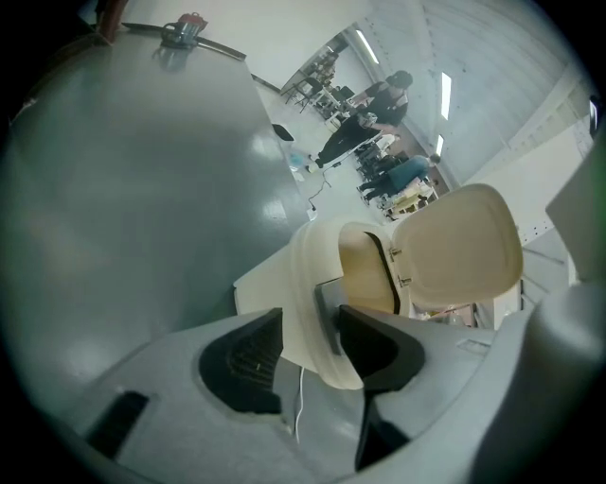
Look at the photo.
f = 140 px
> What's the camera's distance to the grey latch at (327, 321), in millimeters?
approximately 119 millimeters
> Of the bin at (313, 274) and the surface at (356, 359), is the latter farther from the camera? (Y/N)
N
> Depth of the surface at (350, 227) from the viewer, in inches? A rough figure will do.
approximately 6 inches
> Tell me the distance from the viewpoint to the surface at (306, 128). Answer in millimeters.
approximately 2349 millimeters
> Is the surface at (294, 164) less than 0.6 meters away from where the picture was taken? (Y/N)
N
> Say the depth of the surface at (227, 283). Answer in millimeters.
approximately 407 millimeters
